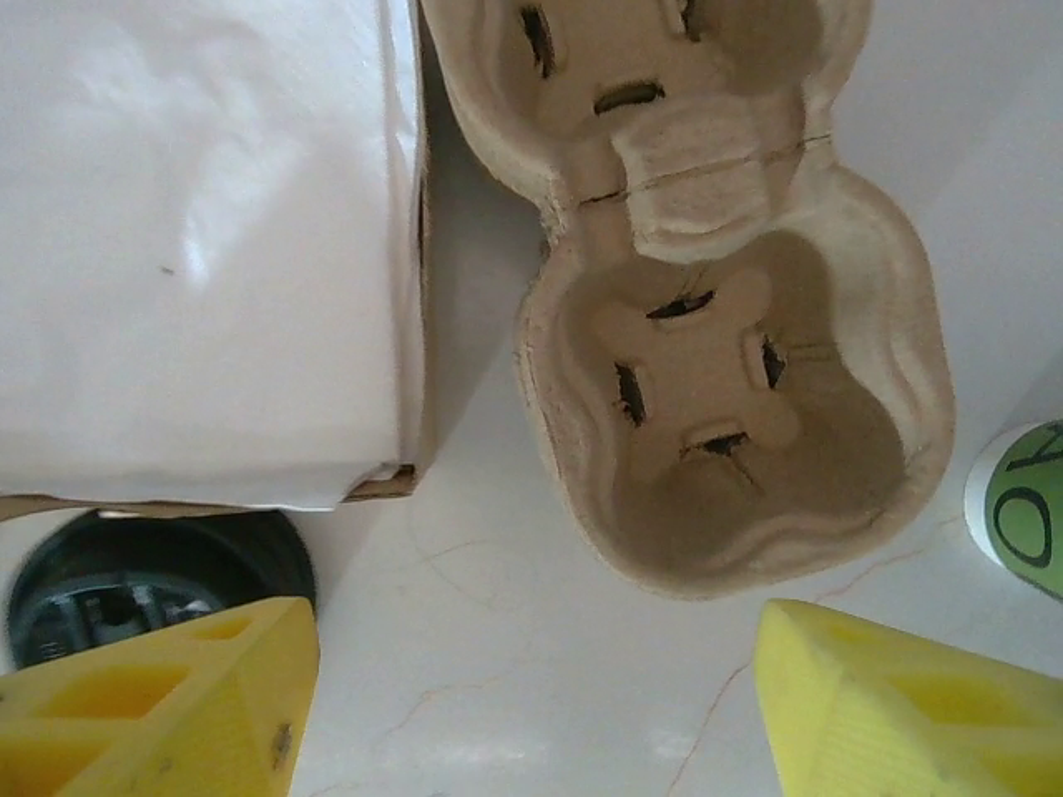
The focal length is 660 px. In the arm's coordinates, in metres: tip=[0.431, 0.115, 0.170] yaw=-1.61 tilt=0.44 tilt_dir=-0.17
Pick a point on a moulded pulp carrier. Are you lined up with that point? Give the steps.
Moulded pulp carrier: pixel (731, 399)
Where the gripper would land: (510, 477)
Offset right in the picture: about 0.068 m
Offset up in the picture: about 0.031 m
Picture right, in the arm's axes = (cos(yaw), sin(yaw)) = (cos(-1.61), sin(-1.61)) = (-0.039, -0.999)
Picture up, in the arm's axes = (-sin(yaw), cos(yaw)) = (0.999, -0.039)
Move = offset right * picture right + offset up * picture up = 0.068 * (-0.039, -0.999) + 0.031 * (0.999, -0.039) = (0.028, -0.069) m
Target = tip + move = (0.431, 0.115) + (0.028, -0.069) = (0.459, 0.046) m
Length of the move = sqrt(0.028^2 + (-0.069)^2) = 0.074 m
Lined up (within 0.02 m)? 0.074 >= 0.02, so no
